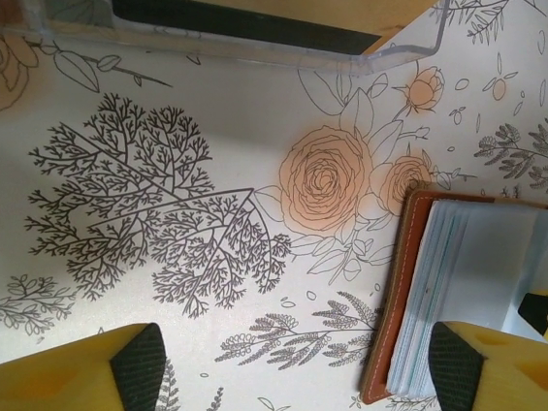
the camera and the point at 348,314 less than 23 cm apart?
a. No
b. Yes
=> b
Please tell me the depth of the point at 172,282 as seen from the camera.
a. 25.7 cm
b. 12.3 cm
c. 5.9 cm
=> b
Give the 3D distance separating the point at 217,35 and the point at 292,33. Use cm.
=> 2.1 cm.
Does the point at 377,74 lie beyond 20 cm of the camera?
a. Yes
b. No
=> b
